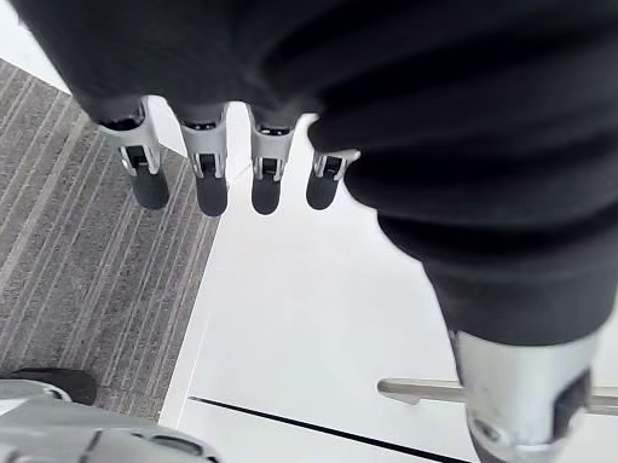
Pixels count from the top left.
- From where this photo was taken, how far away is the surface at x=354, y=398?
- It's 294 mm away.
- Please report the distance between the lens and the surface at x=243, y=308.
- Depth: 497 mm.
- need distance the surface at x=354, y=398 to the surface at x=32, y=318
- My estimate is 479 mm.
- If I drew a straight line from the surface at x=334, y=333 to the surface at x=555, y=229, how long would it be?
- roughly 293 mm
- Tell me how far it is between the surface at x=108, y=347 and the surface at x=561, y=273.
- 633 mm
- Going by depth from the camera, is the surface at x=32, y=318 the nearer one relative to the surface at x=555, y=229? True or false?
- False.
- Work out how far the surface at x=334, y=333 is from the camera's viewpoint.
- Looks like 337 mm.
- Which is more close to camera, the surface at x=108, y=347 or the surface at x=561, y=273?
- The surface at x=561, y=273, I think.
